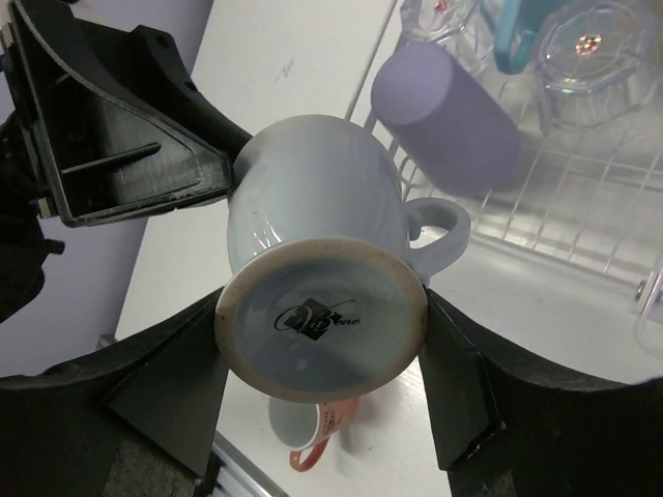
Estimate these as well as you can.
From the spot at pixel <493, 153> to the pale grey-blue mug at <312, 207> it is 23.9 cm.
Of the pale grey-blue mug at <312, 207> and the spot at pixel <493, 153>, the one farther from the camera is the spot at pixel <493, 153>.
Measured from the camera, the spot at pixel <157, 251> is 72.2 cm away.
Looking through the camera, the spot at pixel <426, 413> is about 40.5 cm away.
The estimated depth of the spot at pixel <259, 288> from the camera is 11.4 cm.
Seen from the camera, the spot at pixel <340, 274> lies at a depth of 11.8 cm.
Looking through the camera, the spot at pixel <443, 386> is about 10.5 cm away.
